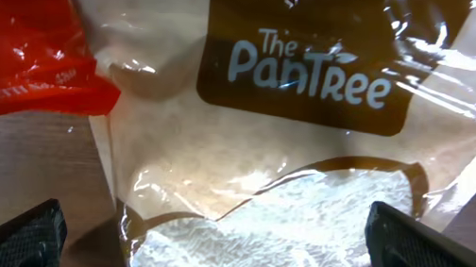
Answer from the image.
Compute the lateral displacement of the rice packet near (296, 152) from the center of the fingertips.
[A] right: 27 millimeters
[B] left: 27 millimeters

A

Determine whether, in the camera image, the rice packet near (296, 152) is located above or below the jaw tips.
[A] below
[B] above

B

